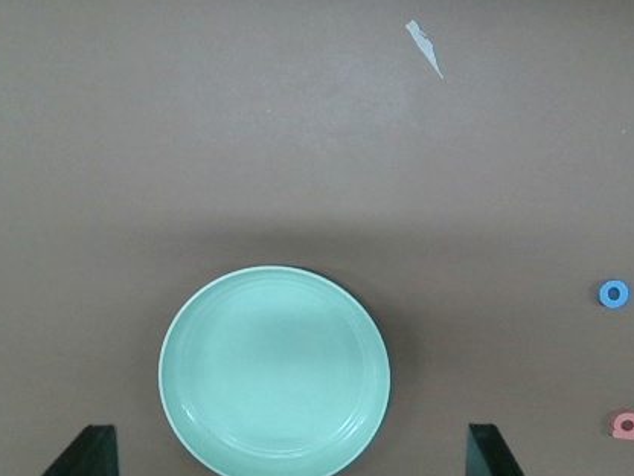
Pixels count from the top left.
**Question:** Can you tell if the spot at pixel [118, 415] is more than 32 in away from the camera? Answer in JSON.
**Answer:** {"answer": false}

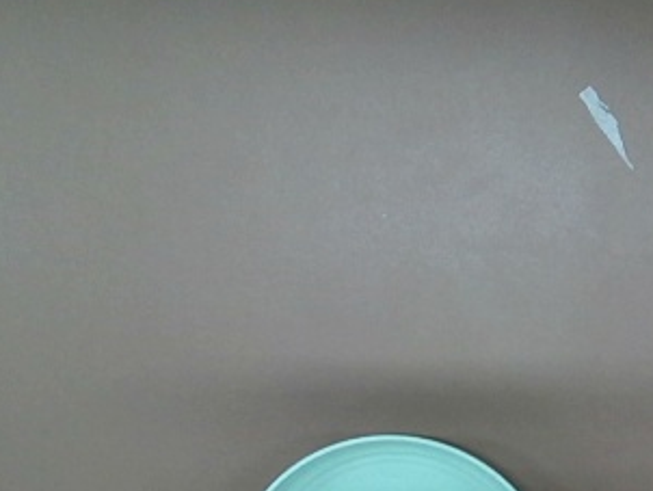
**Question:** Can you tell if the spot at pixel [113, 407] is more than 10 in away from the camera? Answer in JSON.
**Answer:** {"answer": true}

